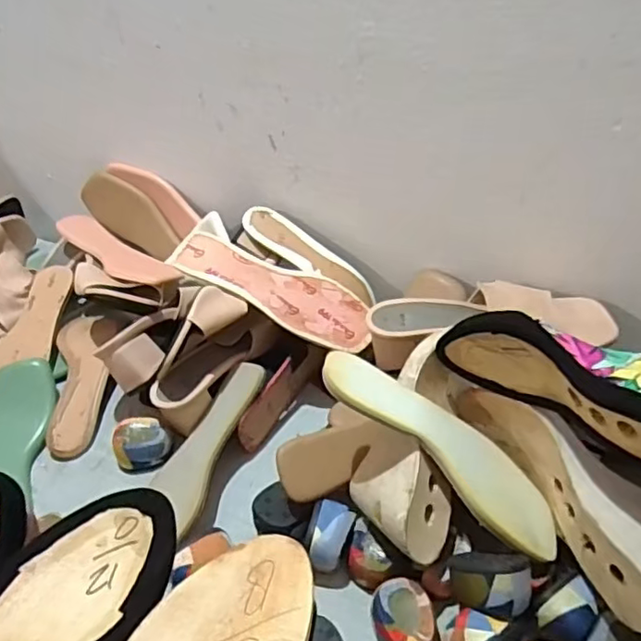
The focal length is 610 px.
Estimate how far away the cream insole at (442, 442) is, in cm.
52.2
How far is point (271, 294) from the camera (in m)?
0.68
